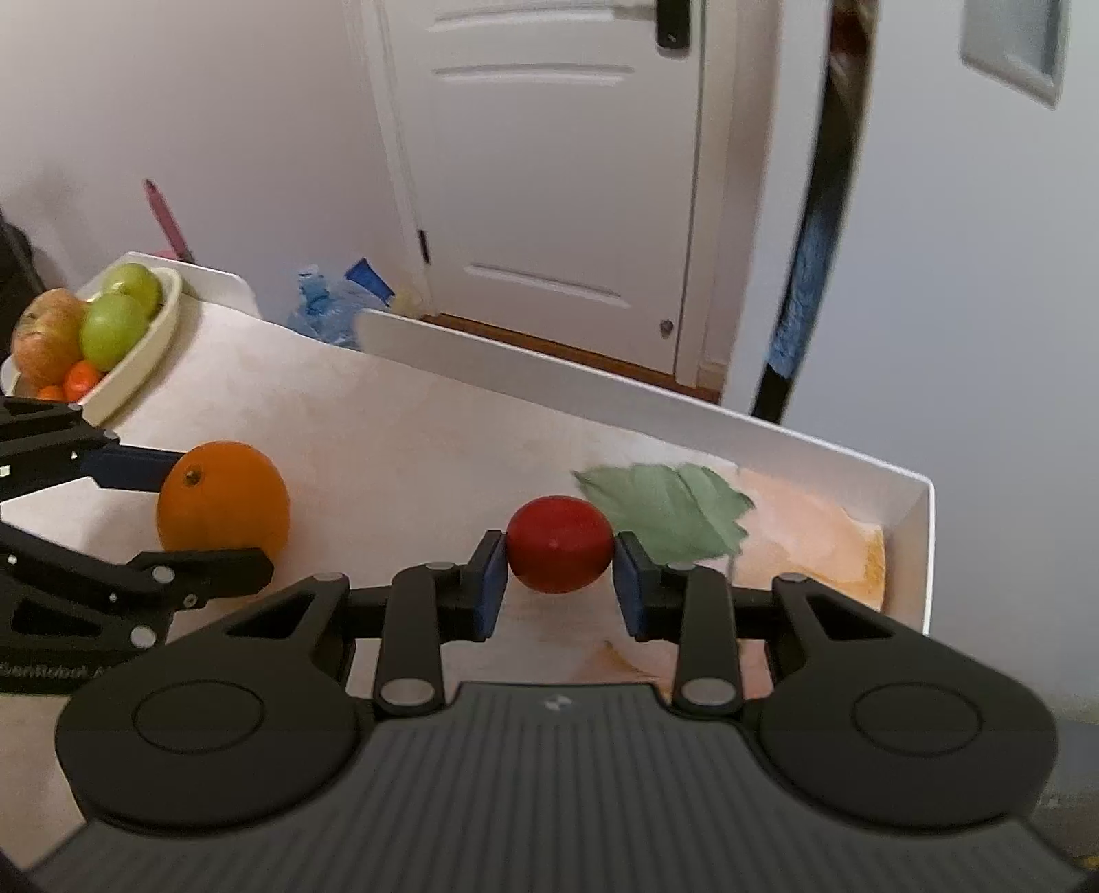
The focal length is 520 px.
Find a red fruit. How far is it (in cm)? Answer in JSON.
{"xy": [559, 543], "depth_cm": 13.4}
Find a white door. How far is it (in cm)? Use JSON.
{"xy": [550, 172], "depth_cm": 108.8}
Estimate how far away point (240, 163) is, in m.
0.855
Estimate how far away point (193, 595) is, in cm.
12.1
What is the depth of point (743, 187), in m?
0.911
